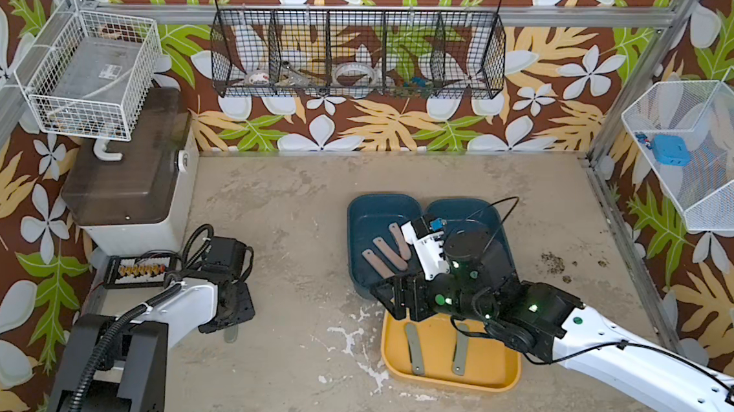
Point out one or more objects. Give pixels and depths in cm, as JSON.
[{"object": "yellow connector power board", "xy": [121, 270], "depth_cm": 98.7}, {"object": "brown lidded white container", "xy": [141, 194], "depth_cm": 87.8}]
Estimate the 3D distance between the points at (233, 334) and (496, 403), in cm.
50.5
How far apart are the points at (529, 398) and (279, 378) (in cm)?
45.1
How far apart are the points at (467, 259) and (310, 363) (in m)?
0.449
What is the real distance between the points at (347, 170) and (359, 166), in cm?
3.3
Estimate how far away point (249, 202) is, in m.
1.137
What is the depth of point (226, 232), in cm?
107.1
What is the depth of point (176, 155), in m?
1.004
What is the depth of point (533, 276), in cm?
100.8
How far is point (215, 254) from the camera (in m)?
0.772
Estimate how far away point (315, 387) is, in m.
0.860
